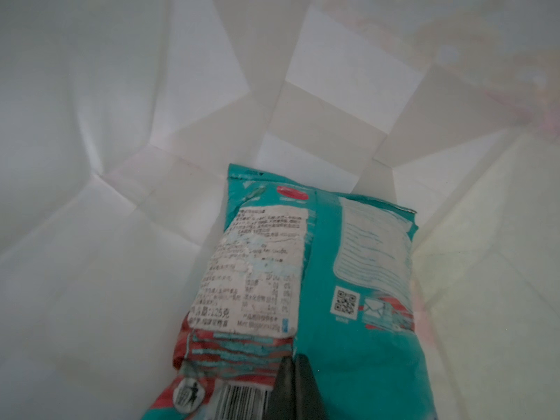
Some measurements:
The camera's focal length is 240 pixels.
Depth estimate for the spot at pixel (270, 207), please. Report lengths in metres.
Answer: 0.146 m
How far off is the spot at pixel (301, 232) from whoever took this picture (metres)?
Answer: 0.130 m
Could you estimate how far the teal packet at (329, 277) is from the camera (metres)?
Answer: 0.119 m
